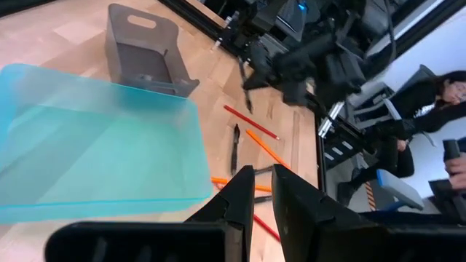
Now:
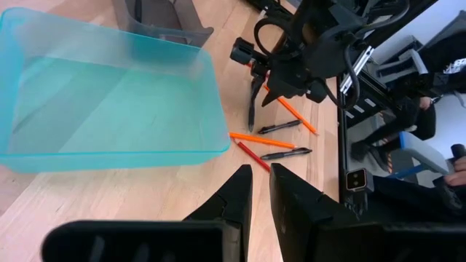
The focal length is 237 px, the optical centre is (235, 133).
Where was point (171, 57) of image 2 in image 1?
[158, 106]
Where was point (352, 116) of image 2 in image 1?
[332, 158]
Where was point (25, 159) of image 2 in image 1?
[4, 211]
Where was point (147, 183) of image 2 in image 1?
hidden
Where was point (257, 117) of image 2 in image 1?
[239, 162]
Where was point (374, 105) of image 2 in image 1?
[351, 147]
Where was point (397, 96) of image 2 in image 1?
[371, 139]
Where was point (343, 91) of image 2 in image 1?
[321, 135]
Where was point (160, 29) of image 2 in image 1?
[149, 82]
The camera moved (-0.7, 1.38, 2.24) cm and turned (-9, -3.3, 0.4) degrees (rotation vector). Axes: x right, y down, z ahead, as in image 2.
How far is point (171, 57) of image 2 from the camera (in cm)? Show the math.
In image 1: (158, 106)
Lens distortion: small
Corrected for the turn = (158, 106) rotated by (9, 3.3, -0.4) degrees = (170, 69)
Parallax in y = 69 - 57 = 12 px
Pixels from centre = 69 - 133 = -64 px
Depth = (focal length * move down - pixels from centre * move ahead) / parallax = (237 * 1.38 - (-64) * 2.24) / 12 = (327.06 - (-143.36)) / 12 = 470.42 / 12 = 39.2 cm
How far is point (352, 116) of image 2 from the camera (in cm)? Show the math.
In image 1: (332, 158)
Lens distortion: small
Corrected for the turn = (332, 158) rotated by (9, 3.3, -0.4) degrees = (348, 120)
Parallax in x = 348 - 352 = -4 px, too small to triangulate
Depth ~ 88.5 cm
